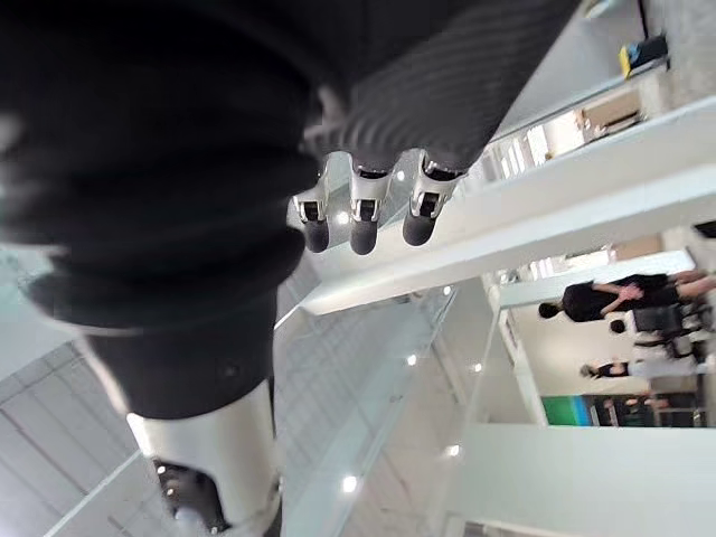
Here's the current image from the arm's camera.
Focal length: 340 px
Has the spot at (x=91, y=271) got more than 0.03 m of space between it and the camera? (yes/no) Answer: Yes
